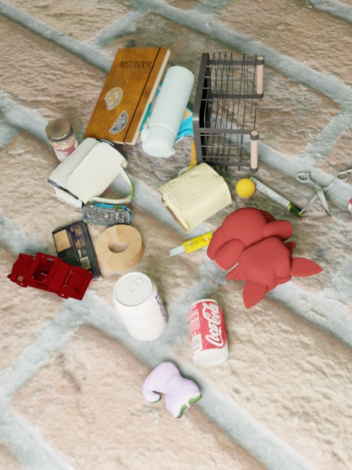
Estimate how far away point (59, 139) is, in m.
1.29
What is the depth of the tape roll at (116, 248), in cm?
119.8
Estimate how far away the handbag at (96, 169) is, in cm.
127.4
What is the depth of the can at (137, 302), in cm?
105.9
